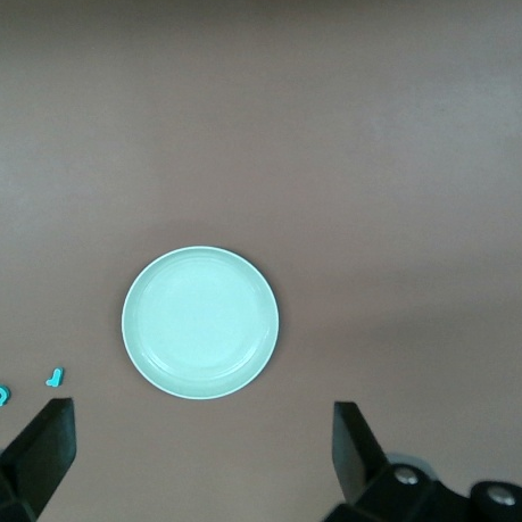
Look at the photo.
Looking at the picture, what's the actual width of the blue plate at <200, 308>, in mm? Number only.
197
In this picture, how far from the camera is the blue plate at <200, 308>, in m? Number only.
0.576
